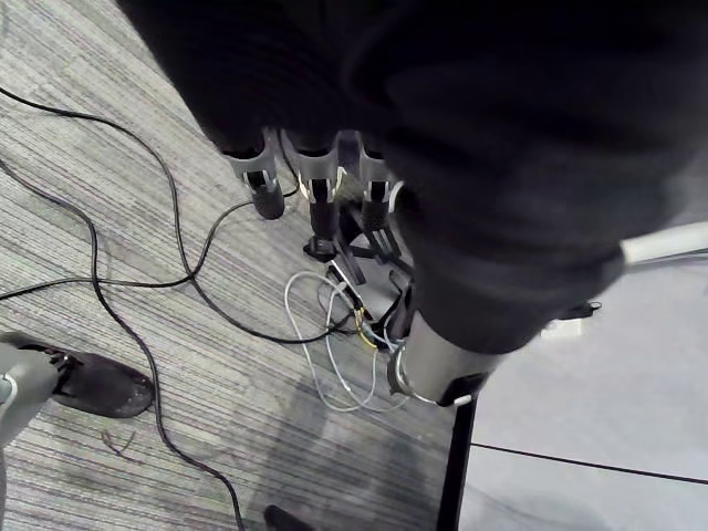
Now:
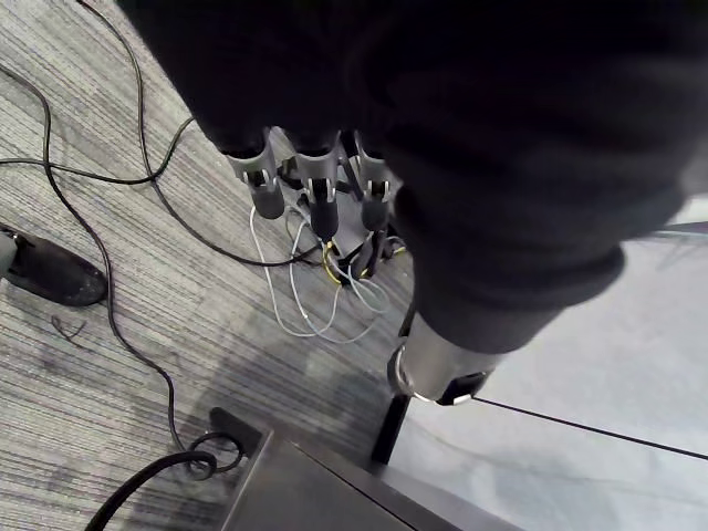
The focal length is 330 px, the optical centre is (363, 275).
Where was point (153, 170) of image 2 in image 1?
[191, 268]
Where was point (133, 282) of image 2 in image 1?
[179, 382]
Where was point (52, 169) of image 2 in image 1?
[99, 284]
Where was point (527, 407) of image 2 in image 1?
[601, 462]
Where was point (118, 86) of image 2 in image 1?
[154, 196]
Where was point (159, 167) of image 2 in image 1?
[197, 264]
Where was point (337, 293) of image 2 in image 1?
[375, 358]
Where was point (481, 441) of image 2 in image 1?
[559, 508]
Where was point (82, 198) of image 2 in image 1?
[127, 306]
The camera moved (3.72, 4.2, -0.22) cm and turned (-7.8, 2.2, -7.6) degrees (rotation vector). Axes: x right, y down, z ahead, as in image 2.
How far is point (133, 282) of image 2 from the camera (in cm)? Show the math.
Match in image 1: (179, 382)
Lens distortion: small
Without the rotation = (179, 382) rotated by (7.8, -2.2, 7.6) degrees = (158, 311)
Shift in y = 311 - 282 = 29 px
Pixels from centre = 311 - 275 = 36 px
Depth = (focal length * move down - pixels from centre * move ahead) / shift = (330 * 4.2 - 36 * (-0.22)) / 29 = (1386 - (-7.92)) / 29 = 1393.92 / 29 = 48.1 cm
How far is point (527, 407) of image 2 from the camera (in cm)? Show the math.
Match in image 1: (601, 462)
Lens distortion: small
Without the rotation = (601, 462) rotated by (7.8, -2.2, 7.6) degrees = (546, 429)
Shift in y = 429 - 407 = 22 px
Pixels from centre = 429 - 275 = 154 px
Depth = (focal length * move down - pixels from centre * move ahead) / shift = (330 * 4.2 - 154 * (-0.22)) / 22 = (1386 - (-33.88)) / 22 = 1419.88 / 22 = 64.5 cm
